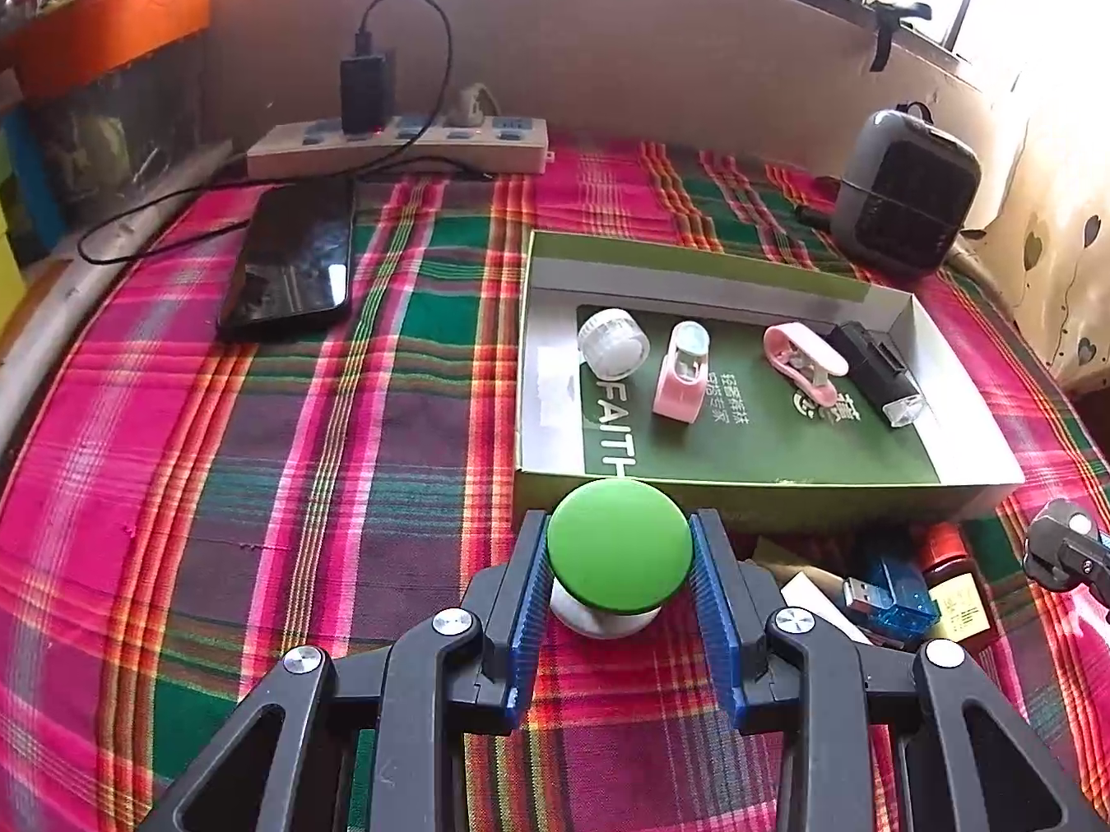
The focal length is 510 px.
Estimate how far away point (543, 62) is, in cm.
40.0
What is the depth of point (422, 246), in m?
0.275
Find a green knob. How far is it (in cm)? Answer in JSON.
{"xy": [620, 545], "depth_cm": 10.8}
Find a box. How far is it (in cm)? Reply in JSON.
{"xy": [771, 498], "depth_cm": 16.2}
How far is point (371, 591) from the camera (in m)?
0.145
